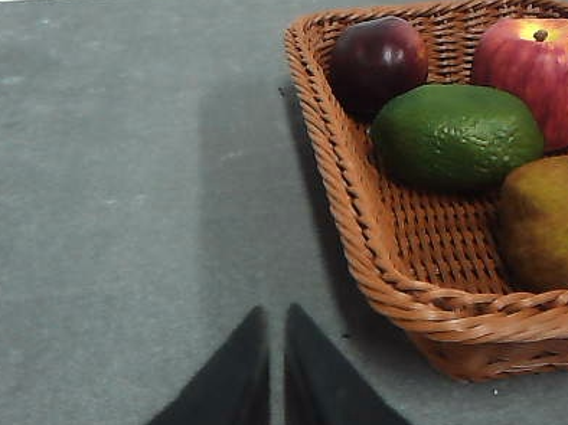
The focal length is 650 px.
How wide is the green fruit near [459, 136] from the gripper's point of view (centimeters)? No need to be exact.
That'd be about 6 centimeters.

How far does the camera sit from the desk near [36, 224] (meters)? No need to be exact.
It's roughly 0.35 meters from the lens.

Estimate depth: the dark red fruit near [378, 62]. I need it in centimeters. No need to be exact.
39 centimeters from the camera.

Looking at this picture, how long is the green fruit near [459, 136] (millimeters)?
Best guess, 85 millimeters.

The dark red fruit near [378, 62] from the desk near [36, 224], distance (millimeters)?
I'd say 213 millimeters.

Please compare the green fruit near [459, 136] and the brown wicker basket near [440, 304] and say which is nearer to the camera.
The brown wicker basket is nearer the lens.

